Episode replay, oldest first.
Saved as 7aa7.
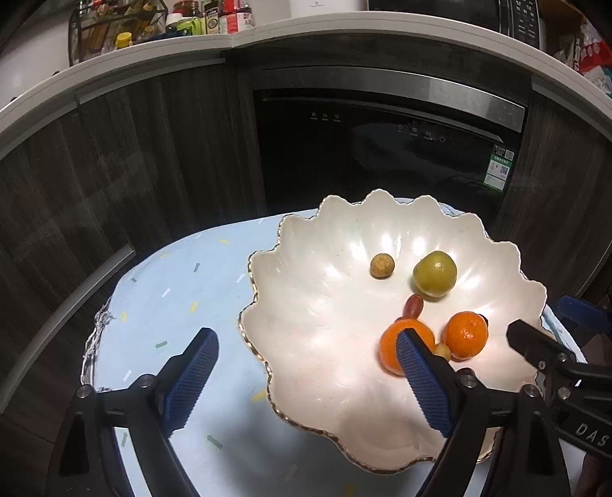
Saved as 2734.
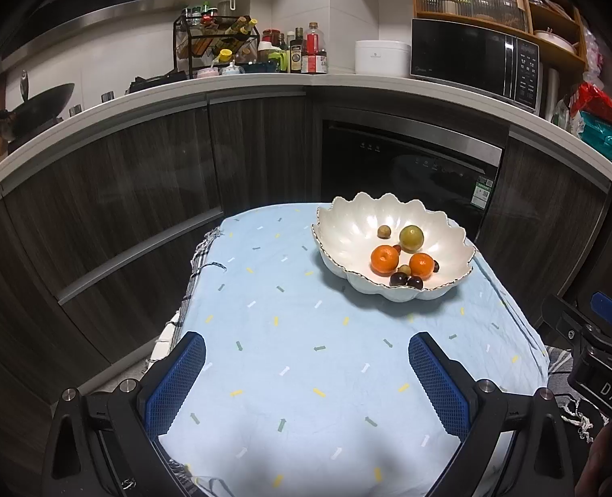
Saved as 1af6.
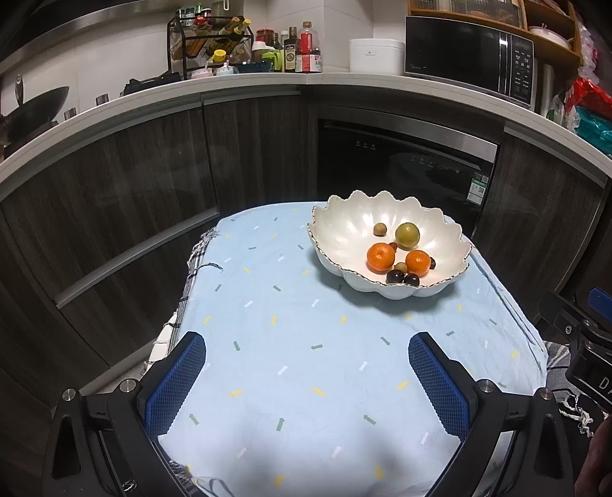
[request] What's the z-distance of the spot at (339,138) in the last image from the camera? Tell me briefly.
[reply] About 76.4 cm.
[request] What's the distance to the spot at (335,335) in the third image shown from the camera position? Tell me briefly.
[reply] 30.6 cm, roughly.
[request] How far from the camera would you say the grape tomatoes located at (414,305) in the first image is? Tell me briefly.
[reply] Maybe 21.5 cm.
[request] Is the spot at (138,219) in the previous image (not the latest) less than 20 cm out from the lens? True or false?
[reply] false
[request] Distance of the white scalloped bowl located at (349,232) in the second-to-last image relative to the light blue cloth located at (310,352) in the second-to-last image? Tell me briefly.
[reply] That's roughly 26.6 cm.
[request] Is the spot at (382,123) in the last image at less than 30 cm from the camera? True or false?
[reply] false
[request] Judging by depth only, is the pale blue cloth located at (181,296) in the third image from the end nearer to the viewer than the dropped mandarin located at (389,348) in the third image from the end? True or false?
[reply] false
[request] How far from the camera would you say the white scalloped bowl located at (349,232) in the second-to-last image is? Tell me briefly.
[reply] Looks like 48.0 cm.
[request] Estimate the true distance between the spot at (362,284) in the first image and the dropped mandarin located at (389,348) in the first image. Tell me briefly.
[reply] approx 9.7 cm
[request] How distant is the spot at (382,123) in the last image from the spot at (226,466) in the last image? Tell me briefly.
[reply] approx 80.6 cm
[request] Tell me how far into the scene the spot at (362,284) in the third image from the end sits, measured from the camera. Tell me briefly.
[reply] Around 25.8 cm.
